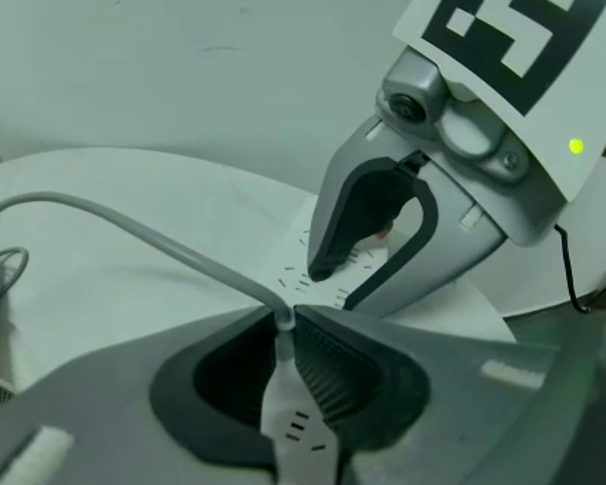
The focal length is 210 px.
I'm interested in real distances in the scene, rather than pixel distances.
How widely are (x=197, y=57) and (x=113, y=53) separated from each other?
15.1 cm

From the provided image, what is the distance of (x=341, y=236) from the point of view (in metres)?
0.147

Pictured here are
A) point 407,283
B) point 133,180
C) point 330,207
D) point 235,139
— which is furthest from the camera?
point 235,139

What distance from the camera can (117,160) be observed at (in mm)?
266

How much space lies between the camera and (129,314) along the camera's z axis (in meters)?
0.142

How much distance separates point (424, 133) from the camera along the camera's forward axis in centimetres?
8.5

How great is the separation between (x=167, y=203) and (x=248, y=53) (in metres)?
0.223

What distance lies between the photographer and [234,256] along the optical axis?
0.197m

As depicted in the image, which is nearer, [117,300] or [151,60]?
[117,300]

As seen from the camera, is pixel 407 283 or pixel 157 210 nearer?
pixel 407 283

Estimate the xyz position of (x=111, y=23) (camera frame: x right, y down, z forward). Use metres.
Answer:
(-0.274, -0.303, 0.134)

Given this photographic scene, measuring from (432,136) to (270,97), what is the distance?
0.825ft

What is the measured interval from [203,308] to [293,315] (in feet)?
0.280

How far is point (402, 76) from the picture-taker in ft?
0.217

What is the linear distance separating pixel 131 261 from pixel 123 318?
0.058 meters

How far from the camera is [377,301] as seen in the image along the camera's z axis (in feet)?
0.388

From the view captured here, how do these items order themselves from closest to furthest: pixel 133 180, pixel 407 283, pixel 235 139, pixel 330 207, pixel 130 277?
pixel 407 283 < pixel 330 207 < pixel 130 277 < pixel 133 180 < pixel 235 139

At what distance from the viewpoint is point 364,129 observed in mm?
116

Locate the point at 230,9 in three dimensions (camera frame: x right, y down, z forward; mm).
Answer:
(-84, -282, 158)

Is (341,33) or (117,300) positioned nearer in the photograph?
(117,300)

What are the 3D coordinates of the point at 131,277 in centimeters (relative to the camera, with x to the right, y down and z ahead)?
(-15.0, 3.8, 16.1)

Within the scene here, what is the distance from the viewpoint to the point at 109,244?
0.175 meters

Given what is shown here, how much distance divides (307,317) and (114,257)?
19.5cm
